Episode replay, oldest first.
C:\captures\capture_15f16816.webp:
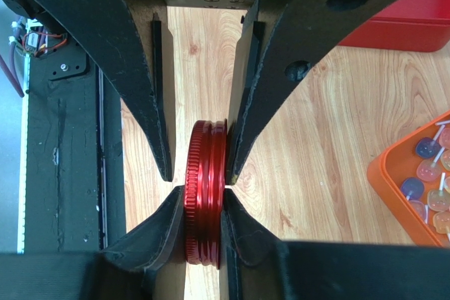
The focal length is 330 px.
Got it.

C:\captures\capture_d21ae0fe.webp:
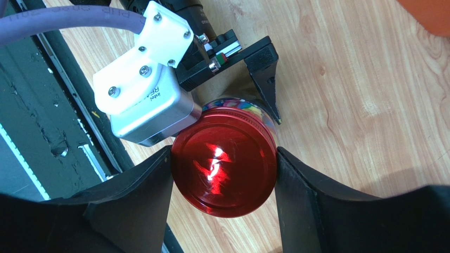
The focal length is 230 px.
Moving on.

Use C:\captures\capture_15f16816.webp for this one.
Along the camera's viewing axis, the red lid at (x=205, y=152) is 0.125 meters out.
